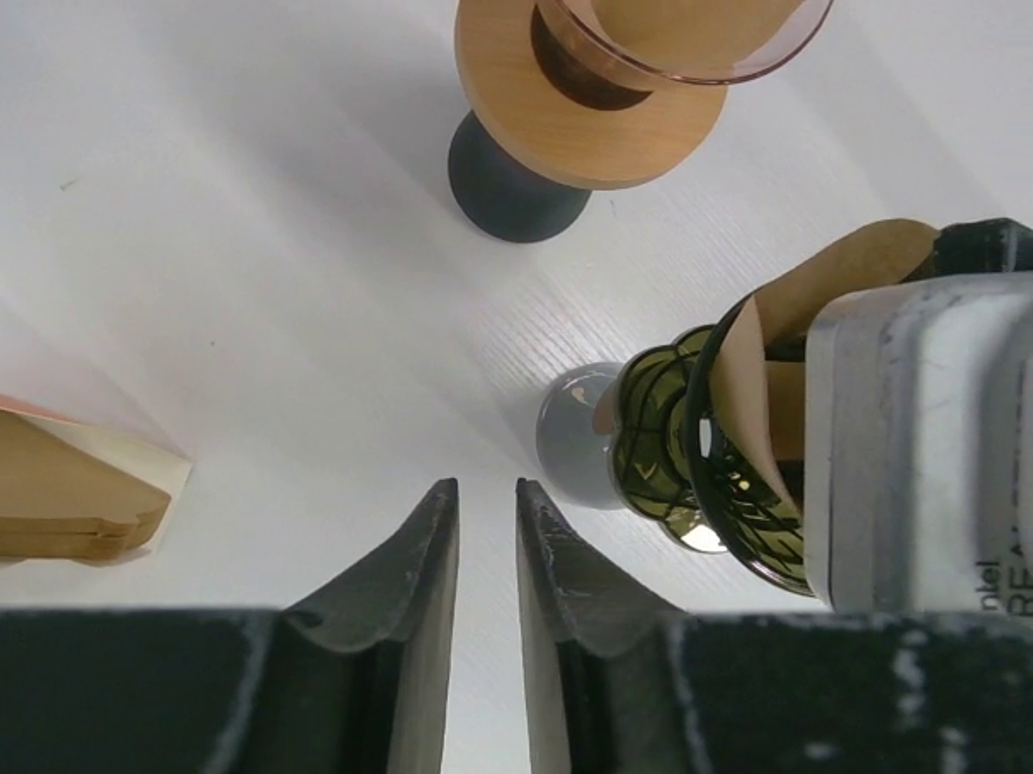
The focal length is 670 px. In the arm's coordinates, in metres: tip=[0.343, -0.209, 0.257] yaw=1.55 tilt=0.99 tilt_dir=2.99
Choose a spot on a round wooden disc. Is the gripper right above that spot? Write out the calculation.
Round wooden disc: pixel (577, 145)
Where the gripper would land: (408, 481)
Gap right in the image ≈ 0.058 m
Gap up in the image ≈ 0.139 m
Image right, in the arm's axes = (cos(yaw), sin(yaw)) = (cos(1.55), sin(1.55)) = (0.021, 1.000)
Image up, in the arm's axes = (-sin(yaw), cos(yaw)) = (-1.000, 0.021)
Move = gap right × image right + gap up × image up = 0.058 × (0.021, 1.000) + 0.139 × (-1.000, 0.021) = (-0.138, 0.061) m
Target = tip + move = (0.343, -0.209) + (-0.138, 0.061) = (0.205, -0.148) m
Length of the move = √((-0.138)² + 0.061²) = 0.151 m
Lined up (within 0.02 m)? 0.151 ≥ 0.02, so no
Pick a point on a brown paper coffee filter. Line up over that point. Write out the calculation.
Brown paper coffee filter: pixel (758, 395)
Where the gripper would land: (408, 481)
Gap right in the image ≈ 0.083 m
Gap up in the image ≈ 0.026 m
Image right, in the arm's axes = (cos(yaw), sin(yaw)) = (cos(1.55), sin(1.55)) = (0.021, 1.000)
Image up, in the arm's axes = (-sin(yaw), cos(yaw)) = (-1.000, 0.021)
Move = gap right × image right + gap up × image up = 0.083 × (0.021, 1.000) + 0.026 × (-1.000, 0.021) = (-0.024, 0.084) m
Target = tip + move = (0.343, -0.209) + (-0.024, 0.084) = (0.319, -0.125) m
Length of the move = √((-0.024)² + 0.084²) = 0.087 m
Lined up already (within 0.02 m)? 0.087 ≥ 0.02, so no
